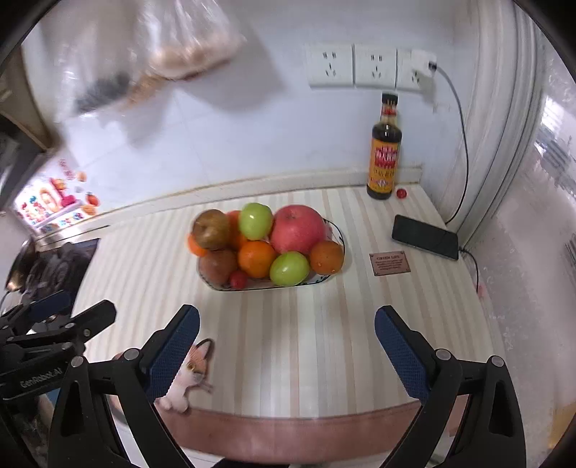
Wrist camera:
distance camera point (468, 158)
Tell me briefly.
Approximately 12.5 inches.
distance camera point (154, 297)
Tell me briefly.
Approximately 15.5 inches.
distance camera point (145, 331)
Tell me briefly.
Approximately 13.7 inches.
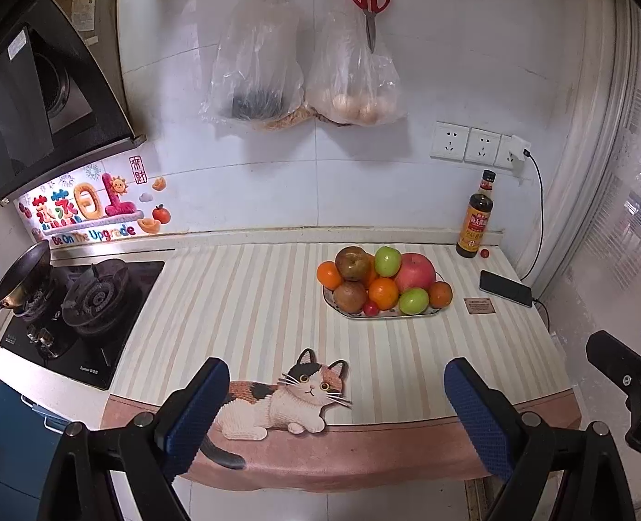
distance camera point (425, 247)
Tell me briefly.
Approximately 28.4 inches.
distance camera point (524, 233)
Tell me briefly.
Approximately 26.9 inches.
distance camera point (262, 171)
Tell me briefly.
Approximately 24.5 inches.
